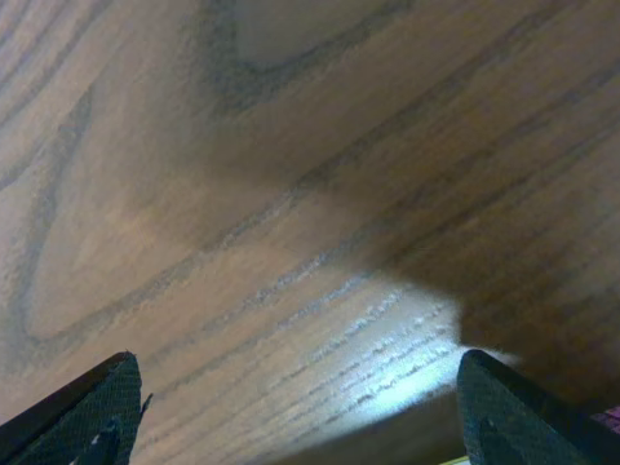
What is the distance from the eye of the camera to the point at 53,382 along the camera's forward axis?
15.5 cm

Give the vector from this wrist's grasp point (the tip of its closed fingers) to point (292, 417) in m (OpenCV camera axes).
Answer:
(-0.002, 0.021, 0.030)

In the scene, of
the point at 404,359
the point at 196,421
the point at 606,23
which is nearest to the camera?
the point at 606,23

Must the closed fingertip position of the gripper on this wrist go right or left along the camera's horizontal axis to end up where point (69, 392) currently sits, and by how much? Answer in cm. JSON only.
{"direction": "left", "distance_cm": 3.8}

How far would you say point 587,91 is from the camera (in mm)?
87

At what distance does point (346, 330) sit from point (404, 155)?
48 millimetres

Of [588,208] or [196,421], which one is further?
[196,421]

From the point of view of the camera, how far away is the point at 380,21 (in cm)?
9.6

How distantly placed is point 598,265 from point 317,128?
2.78 inches

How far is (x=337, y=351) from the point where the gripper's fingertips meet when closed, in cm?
2.4

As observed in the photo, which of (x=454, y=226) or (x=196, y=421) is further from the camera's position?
(x=196, y=421)

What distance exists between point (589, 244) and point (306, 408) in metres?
0.084

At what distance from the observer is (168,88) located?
0.116 m

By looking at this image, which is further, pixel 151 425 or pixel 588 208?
pixel 151 425

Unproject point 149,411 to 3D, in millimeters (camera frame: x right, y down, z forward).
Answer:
(-55, 62, 142)

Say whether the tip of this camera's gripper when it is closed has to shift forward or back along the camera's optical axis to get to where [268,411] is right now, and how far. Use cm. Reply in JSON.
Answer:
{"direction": "forward", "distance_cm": 3.2}

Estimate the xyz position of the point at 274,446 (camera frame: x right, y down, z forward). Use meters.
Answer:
(-0.011, 0.066, 0.129)

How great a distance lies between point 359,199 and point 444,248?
0.93 inches

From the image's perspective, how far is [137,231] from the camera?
0.128 meters

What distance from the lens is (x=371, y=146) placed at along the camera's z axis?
102 mm

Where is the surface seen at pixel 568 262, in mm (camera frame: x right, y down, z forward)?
(57, 7, 94)

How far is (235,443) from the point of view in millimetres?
133

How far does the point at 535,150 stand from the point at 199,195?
0.085 meters

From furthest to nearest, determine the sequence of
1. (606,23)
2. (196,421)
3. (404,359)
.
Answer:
(196,421) → (404,359) → (606,23)

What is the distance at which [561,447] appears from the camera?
0.062 metres

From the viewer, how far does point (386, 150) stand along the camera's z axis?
0.101 m
